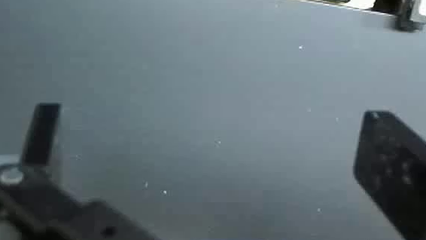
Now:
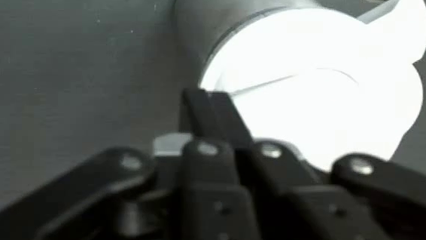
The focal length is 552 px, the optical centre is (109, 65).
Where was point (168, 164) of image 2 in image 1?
on the gripper
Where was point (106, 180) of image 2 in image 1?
on the gripper
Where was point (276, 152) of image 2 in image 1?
on the gripper
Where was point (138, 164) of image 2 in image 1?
on the gripper
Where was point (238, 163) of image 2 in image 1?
on the gripper
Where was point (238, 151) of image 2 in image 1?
on the gripper
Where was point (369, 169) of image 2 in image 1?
on the gripper
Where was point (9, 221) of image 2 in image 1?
on the gripper
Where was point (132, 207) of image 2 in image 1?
on the gripper
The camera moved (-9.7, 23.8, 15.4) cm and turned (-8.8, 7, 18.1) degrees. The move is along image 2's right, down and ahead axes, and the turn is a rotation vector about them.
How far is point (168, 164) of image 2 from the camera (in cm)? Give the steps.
Same point in image 1: it moves with the camera, so can't triangulate
Depth ~ 13.1 cm
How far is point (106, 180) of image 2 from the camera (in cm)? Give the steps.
Same point in image 1: it moves with the camera, so can't triangulate
Depth ~ 11.3 cm
